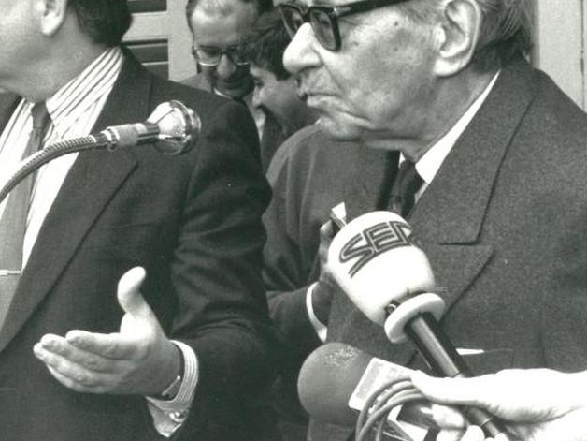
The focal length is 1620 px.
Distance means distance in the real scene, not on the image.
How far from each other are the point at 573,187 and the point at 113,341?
692 mm

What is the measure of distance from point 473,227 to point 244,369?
69 centimetres

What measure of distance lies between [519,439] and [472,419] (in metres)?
0.06

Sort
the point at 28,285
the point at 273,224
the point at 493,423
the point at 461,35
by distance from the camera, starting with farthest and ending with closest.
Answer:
the point at 273,224
the point at 28,285
the point at 461,35
the point at 493,423

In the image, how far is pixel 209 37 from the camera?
14.7 feet

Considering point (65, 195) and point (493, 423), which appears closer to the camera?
point (493, 423)

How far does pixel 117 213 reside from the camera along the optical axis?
8.93 feet

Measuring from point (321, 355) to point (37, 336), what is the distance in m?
0.75

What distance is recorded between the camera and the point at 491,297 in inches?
81.0

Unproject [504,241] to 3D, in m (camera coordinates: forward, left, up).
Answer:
(2.08, -0.27, -0.03)

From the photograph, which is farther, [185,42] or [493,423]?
[185,42]

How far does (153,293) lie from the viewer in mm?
2746

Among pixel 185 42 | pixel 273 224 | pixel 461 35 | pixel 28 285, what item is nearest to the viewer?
pixel 461 35

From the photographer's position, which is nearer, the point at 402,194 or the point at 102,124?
the point at 402,194

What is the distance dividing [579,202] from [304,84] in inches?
19.4

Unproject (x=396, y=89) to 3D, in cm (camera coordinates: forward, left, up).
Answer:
(222, -14, 18)

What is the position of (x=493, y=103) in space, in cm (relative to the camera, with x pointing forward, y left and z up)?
(221, -27, 16)

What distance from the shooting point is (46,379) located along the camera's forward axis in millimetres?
2690

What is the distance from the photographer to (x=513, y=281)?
204cm

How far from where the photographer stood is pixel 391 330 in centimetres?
179

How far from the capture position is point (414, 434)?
2.06 m

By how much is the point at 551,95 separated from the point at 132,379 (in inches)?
30.0

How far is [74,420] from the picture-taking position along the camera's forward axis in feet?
8.78
